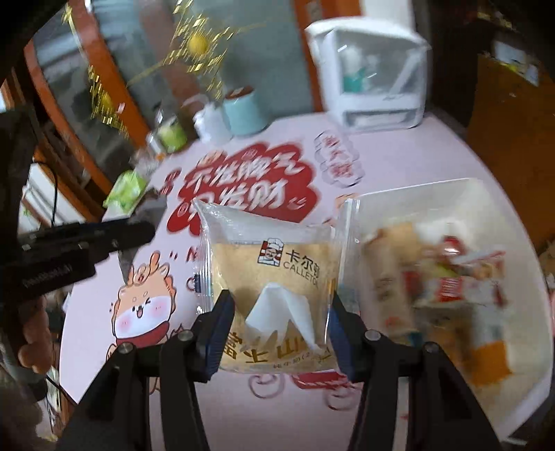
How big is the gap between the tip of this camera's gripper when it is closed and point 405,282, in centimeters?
16.1

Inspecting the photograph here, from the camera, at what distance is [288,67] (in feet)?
1.614

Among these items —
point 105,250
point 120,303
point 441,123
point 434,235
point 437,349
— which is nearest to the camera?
point 437,349

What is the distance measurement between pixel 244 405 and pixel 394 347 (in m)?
0.232

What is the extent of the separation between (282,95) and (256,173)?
349 mm

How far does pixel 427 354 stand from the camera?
60 millimetres

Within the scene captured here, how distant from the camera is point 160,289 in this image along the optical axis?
33.0 cm

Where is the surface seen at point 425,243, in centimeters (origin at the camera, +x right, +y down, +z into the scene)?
(22.5, 0.6, 26.7)

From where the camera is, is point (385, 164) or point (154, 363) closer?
point (154, 363)

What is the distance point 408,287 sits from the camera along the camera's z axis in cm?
20.0

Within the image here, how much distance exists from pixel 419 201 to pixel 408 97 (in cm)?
34.0

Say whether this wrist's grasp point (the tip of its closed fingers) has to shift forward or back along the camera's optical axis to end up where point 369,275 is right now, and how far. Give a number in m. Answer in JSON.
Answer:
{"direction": "forward", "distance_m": 0.104}

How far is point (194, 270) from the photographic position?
0.338m

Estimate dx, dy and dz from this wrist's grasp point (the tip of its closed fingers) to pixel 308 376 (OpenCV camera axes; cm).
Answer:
(3.6, 12.7, 8.4)

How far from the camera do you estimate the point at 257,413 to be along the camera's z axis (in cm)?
19.5

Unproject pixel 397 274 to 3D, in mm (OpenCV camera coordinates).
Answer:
(134, 40, 209)

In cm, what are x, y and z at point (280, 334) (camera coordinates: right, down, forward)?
(0.2, 5.9, 12.1)

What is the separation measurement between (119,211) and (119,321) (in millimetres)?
349

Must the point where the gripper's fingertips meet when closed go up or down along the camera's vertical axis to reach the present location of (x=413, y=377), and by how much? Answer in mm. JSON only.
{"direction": "down", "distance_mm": 21}

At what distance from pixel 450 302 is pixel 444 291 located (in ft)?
0.055

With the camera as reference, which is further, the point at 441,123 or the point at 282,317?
the point at 441,123

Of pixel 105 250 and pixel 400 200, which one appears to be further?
pixel 400 200

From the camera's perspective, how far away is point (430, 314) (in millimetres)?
173

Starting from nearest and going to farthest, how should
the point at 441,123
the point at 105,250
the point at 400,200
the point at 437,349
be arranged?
the point at 437,349, the point at 105,250, the point at 400,200, the point at 441,123

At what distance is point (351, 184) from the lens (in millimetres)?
372

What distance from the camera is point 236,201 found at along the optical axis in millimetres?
411

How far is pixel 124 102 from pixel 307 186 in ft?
2.398
